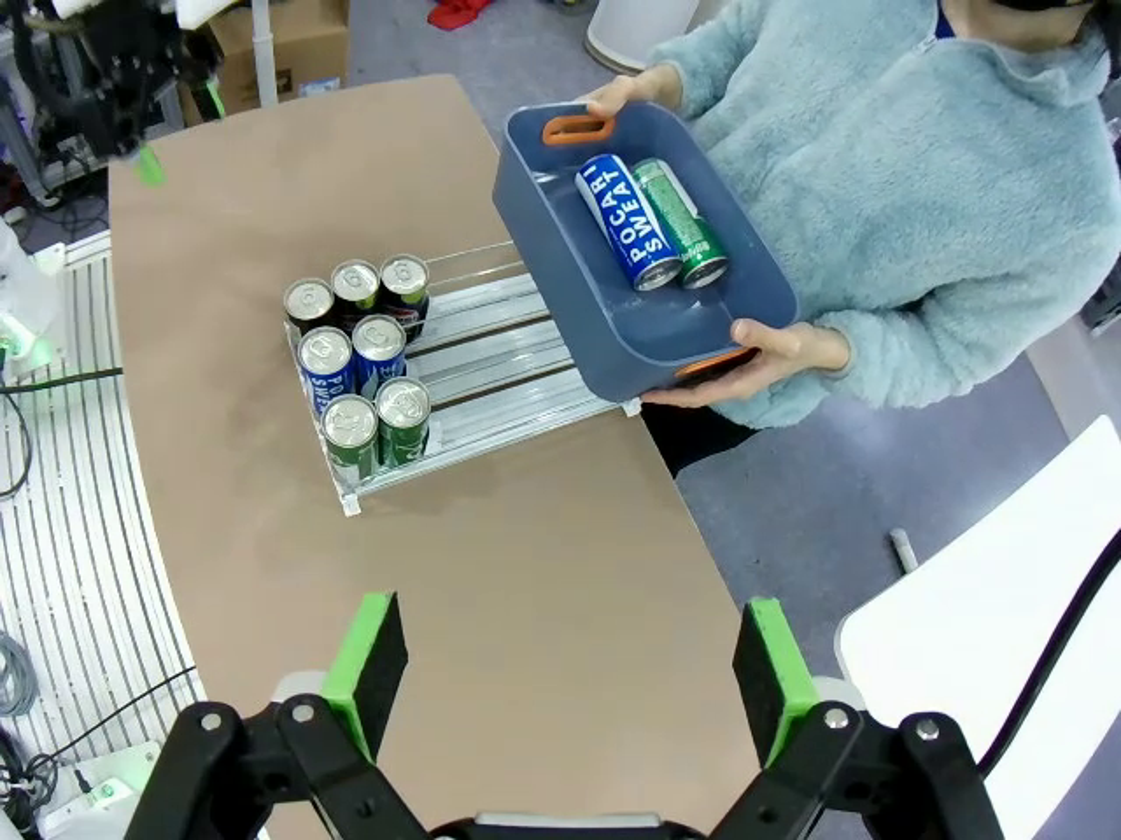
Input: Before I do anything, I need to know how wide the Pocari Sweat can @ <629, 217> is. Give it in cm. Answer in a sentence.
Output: Measured across, the Pocari Sweat can @ <629, 217> comes to 4.8 cm.
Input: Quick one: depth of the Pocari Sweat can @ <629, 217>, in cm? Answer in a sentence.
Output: In camera coordinates, the Pocari Sweat can @ <629, 217> has a depth of 55.7 cm.
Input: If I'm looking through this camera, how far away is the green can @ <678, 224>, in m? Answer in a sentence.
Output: The depth of the green can @ <678, 224> is 0.566 m.
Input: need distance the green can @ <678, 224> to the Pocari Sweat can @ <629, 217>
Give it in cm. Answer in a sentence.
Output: The distance separating the green can @ <678, 224> and the Pocari Sweat can @ <629, 217> is roughly 4.8 cm.
